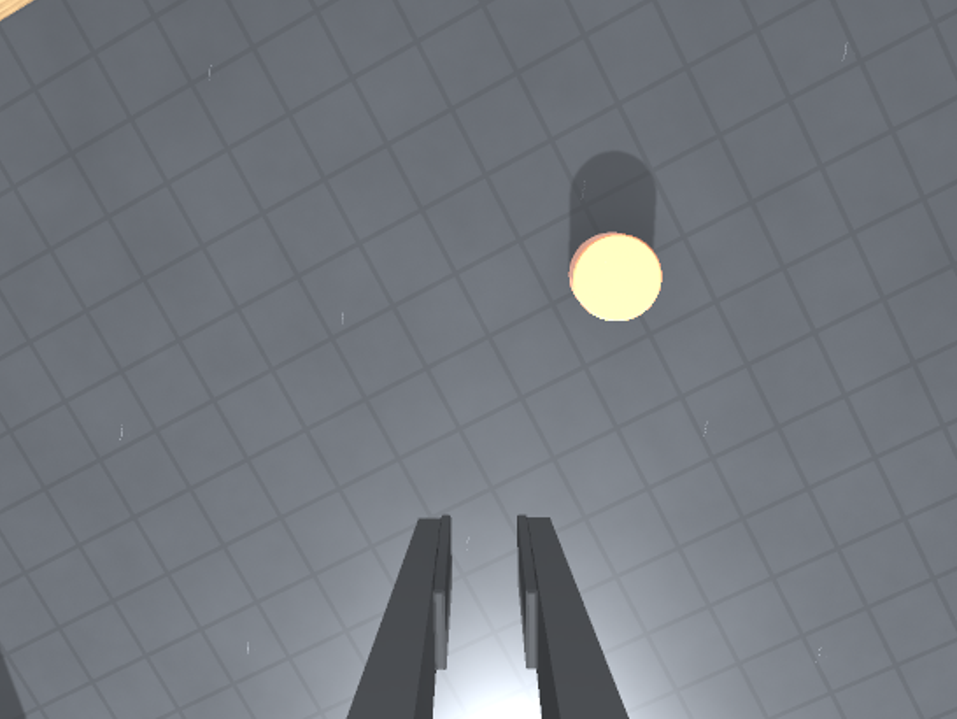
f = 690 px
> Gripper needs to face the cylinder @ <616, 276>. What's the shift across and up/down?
7.5 centimetres right and 1.7 centimetres up in the gripper frame.
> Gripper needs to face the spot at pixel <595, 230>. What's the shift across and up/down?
6.8 centimetres right and 4.0 centimetres up in the gripper frame.
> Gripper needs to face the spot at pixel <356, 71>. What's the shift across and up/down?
7.3 centimetres left and 13.3 centimetres up in the gripper frame.
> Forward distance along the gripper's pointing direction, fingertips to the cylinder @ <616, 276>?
25.9 centimetres along the approach axis.
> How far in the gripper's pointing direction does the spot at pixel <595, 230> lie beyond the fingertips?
28.7 centimetres ahead.
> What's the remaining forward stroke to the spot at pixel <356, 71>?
About 29.7 centimetres along the axis.
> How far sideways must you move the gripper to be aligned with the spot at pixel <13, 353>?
29.7 centimetres left to line up with the spot at pixel <13, 353>.
